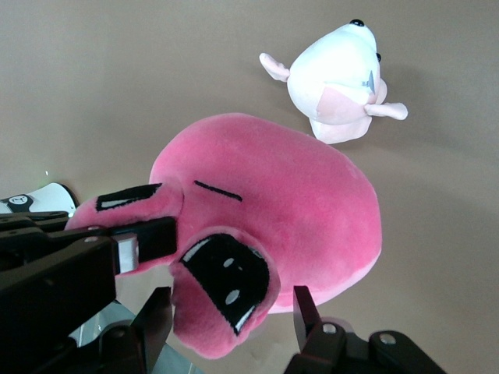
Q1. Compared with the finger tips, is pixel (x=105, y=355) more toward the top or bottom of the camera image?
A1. bottom

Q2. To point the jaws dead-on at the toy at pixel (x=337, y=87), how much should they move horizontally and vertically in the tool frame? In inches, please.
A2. 4.0 to the right; 5.8 up

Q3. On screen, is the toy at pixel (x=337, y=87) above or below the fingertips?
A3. above

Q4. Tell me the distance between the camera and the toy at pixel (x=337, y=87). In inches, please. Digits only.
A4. 12.4

